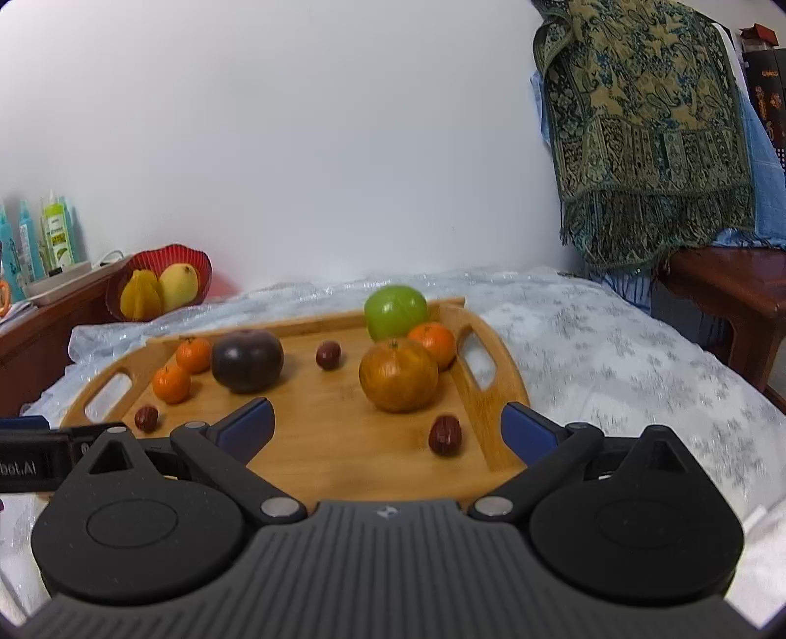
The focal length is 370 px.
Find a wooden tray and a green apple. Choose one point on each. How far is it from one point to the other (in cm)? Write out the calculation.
Wooden tray: at (334, 447), depth: about 22.5 cm
Green apple: at (394, 309), depth: about 31.0 cm
Difference across the image: about 9.8 cm
Depth difference = 31.0 - 22.5 = 8.5 cm
Distance = sqrt(difference across the image^2 + depth difference^2) = sqrt(9.8^2 + 8.5^2) = 13.0 cm
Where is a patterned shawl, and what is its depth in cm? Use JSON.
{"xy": [648, 138], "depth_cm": 53.2}
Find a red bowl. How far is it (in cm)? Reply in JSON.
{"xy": [156, 260], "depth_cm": 64.9}
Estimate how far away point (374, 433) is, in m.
0.23
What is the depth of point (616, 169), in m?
0.51
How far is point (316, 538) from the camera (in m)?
0.05
